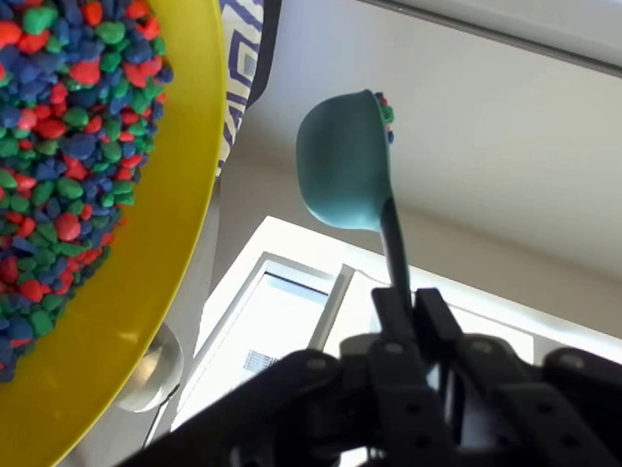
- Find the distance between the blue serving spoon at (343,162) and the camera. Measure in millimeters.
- About 189 millimeters from the camera.
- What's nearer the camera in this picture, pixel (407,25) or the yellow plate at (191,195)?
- the yellow plate at (191,195)
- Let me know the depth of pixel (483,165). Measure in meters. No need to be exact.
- Somewhere near 1.64 meters.
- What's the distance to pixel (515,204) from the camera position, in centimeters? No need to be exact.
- Approximately 167 centimeters.
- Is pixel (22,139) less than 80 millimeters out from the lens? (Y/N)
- N
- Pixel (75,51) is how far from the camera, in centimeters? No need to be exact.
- Roughly 16 centimeters.
